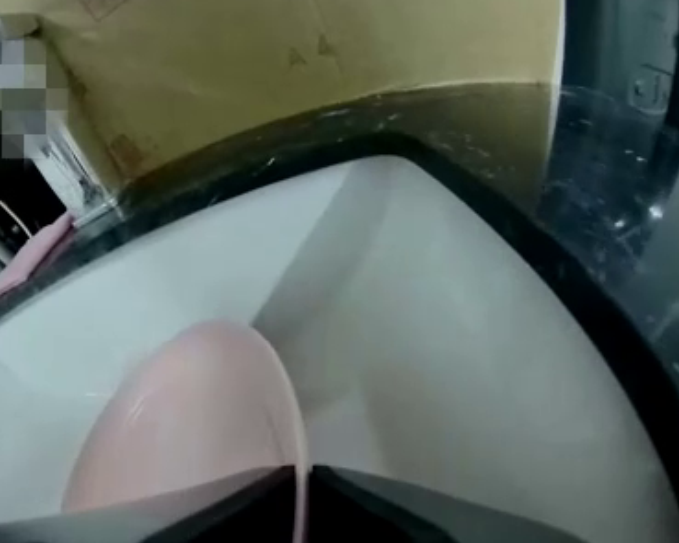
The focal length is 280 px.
At what distance from the camera does the point at (x=256, y=144) appear? I need it in cm. Just the number.
18.5
Quick sanity check: the point at (x=501, y=170) more than 8 centimetres out from the camera? (yes/no)
Yes
Work out whether the point at (x=115, y=260) or the point at (x=503, y=161) is the more distant one.
point at (x=115, y=260)
